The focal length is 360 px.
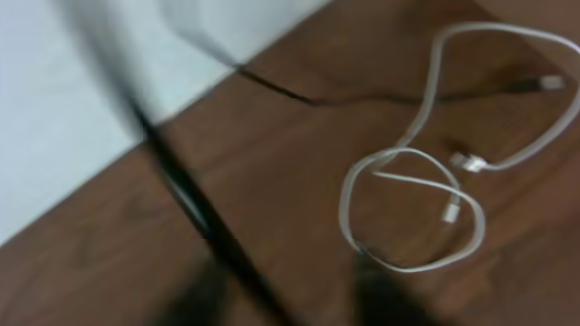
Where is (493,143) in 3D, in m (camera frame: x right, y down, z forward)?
(0.194, -0.018, 0.344)

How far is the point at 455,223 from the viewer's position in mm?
334

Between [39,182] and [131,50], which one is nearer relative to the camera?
[131,50]

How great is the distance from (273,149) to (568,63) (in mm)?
304

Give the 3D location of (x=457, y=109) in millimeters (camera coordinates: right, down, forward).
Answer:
(169, -54, 363)

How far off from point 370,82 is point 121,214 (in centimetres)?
34.1

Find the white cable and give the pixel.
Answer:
(460, 205)

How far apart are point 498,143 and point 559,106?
6.5 centimetres

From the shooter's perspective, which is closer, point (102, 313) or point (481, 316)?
point (481, 316)

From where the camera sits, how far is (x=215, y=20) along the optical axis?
0.38 m

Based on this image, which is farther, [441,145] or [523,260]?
[441,145]

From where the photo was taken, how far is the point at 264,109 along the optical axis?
1.402 ft

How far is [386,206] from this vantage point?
0.35 metres

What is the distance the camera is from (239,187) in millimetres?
407

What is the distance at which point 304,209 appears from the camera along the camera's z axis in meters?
0.38

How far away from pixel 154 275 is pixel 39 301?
17.1 centimetres

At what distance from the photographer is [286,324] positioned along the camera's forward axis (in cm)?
35.1

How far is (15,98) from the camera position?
0.33 metres
